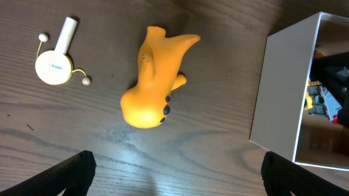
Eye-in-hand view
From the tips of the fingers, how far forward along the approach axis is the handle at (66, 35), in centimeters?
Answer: About 20.0 cm along the axis.
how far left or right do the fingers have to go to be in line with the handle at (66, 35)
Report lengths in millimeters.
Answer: I'd say 160 mm left.
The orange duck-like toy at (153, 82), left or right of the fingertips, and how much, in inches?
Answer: Should be 1.1 in left.
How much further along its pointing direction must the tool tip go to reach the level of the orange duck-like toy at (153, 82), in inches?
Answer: Roughly 5.4 in.
